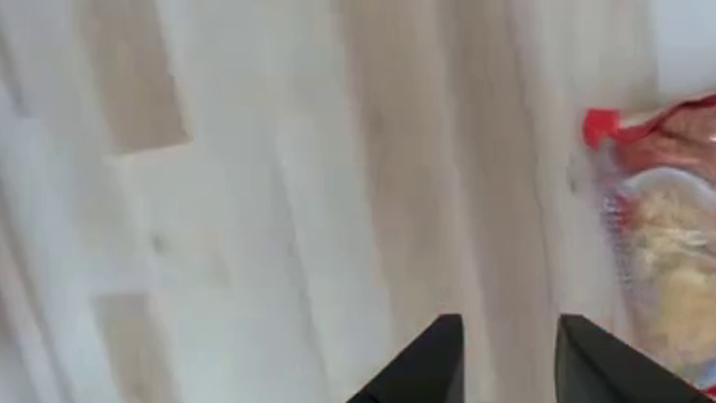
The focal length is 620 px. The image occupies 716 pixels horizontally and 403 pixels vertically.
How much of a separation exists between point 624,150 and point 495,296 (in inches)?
3.76

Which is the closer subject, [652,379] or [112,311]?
[652,379]

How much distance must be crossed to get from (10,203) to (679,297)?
0.35 meters

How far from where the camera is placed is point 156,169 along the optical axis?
333mm

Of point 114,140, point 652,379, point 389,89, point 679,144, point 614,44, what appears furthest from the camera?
point 114,140

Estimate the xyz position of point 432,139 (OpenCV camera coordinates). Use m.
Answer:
(0.035, -0.028, 0.276)

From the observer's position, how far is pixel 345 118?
0.950ft

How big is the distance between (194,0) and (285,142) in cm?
7.7

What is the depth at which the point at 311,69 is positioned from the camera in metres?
0.29

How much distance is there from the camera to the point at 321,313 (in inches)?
12.50

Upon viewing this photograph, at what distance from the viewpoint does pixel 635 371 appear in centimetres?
7.5

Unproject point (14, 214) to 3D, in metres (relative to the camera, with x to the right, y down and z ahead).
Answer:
(-0.189, 0.008, 0.374)

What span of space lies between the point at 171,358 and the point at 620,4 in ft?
0.97

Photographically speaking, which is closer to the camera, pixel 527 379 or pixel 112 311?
pixel 527 379

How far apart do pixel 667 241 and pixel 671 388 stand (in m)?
0.17

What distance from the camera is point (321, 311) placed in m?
0.32

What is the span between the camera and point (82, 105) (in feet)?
1.12

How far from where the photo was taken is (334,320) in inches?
12.43

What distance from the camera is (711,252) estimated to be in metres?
0.21

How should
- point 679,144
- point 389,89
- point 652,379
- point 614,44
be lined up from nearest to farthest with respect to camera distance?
1. point 652,379
2. point 679,144
3. point 614,44
4. point 389,89

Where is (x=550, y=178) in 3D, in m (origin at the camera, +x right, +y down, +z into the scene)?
(0.084, -0.010, 0.260)

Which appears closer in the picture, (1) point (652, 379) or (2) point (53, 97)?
(1) point (652, 379)

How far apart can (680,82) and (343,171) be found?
15.4 cm
